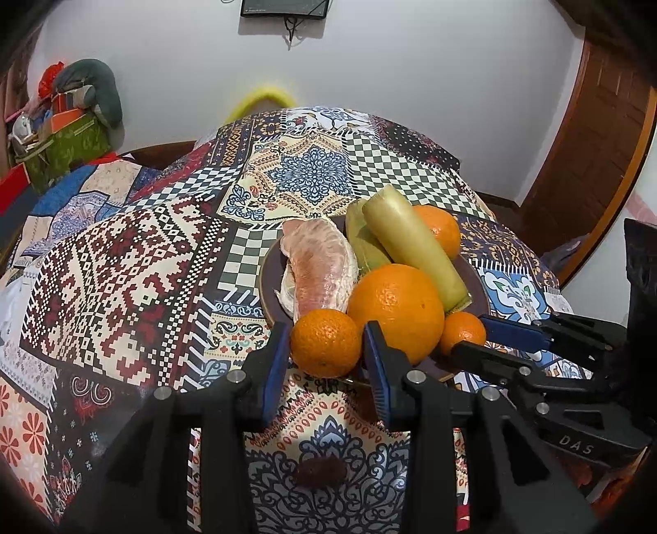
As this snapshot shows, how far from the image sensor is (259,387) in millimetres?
74

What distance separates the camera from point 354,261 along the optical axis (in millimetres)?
169

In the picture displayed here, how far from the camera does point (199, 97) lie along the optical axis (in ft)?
3.18

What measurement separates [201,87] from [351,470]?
4.845ft

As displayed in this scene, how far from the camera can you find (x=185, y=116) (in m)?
1.03

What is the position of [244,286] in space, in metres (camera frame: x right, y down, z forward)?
(-0.065, 0.017, 0.186)

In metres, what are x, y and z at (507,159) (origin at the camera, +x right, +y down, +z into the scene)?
(1.383, -0.823, 1.473)

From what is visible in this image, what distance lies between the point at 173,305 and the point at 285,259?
9.6 centimetres

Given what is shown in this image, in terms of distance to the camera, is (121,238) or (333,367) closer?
(333,367)

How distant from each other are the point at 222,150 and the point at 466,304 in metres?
0.46

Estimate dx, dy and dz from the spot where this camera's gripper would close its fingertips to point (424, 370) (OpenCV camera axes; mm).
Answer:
(60, 31, 9)

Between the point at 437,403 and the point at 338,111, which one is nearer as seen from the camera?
the point at 437,403

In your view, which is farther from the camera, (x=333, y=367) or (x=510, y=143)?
(x=510, y=143)

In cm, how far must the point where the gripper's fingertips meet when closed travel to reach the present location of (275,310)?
4.9

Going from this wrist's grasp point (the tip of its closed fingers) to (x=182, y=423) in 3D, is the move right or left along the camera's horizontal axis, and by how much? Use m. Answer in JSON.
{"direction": "left", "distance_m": 0.046}

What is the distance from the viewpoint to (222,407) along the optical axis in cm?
6.1

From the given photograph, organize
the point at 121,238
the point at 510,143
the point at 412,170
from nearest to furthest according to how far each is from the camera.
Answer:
the point at 121,238, the point at 412,170, the point at 510,143

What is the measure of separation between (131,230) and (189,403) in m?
0.21

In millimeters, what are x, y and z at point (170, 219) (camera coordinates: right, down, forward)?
(-159, -46, 215)

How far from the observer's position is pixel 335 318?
11.9cm

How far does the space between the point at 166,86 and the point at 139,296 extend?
4.559ft

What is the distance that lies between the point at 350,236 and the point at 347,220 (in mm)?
23

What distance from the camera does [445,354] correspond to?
0.14 metres

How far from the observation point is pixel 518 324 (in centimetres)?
13.0

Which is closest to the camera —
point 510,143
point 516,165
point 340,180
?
point 340,180

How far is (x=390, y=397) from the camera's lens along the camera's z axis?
0.07 m

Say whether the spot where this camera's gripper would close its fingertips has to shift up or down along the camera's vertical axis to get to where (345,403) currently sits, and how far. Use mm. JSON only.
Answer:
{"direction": "down", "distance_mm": 50}
